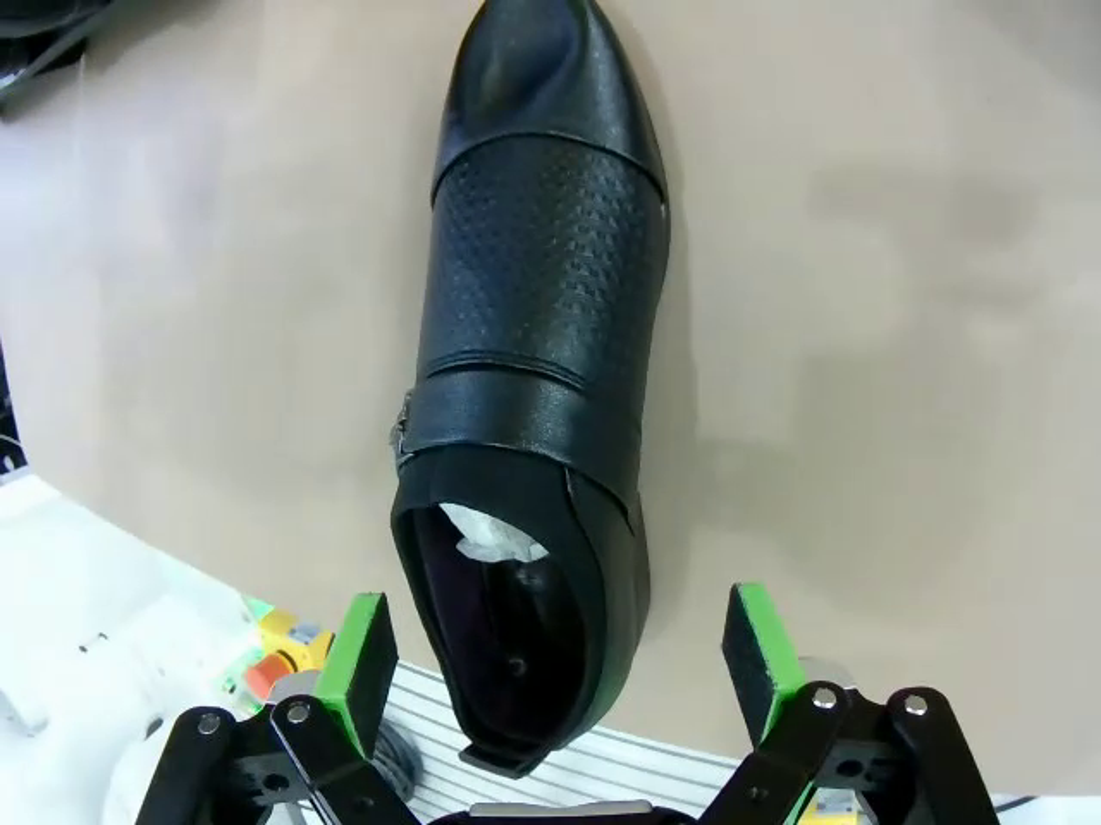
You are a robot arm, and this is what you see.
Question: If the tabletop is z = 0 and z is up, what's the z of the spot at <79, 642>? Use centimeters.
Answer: 5.5

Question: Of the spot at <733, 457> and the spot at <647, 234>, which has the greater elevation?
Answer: spot at <647, 234>

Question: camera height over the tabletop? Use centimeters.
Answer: 22.1

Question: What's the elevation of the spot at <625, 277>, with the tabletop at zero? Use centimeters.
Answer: 4.5

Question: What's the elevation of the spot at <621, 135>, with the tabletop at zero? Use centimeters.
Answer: 3.4

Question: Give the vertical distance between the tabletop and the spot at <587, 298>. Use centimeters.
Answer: 5.7

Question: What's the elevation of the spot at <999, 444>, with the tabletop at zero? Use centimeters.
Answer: 0.0

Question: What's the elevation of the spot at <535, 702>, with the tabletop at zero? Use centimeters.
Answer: 7.6

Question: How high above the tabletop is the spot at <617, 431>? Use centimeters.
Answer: 6.1

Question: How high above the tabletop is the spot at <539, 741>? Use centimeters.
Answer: 8.8

